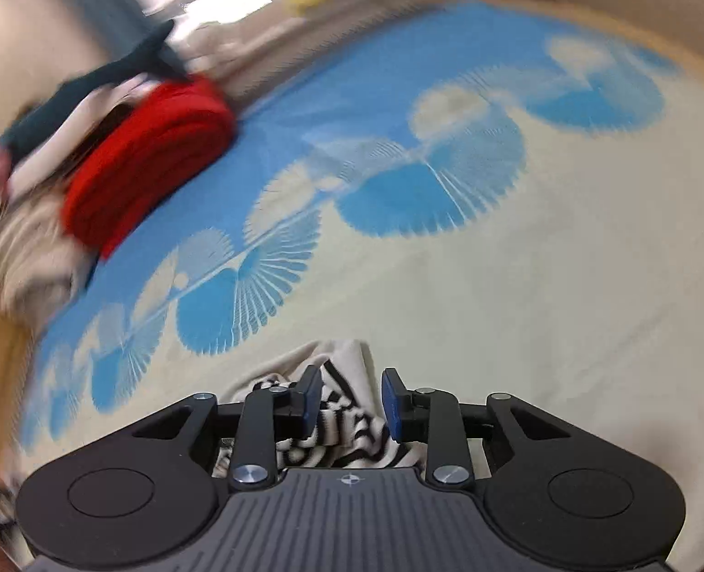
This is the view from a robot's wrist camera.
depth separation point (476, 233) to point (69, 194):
0.361 m
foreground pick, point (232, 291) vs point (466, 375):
point (466, 375)
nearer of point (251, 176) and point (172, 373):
point (172, 373)
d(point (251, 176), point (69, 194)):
0.598 m
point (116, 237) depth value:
0.800 m
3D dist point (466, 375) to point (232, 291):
0.317 m
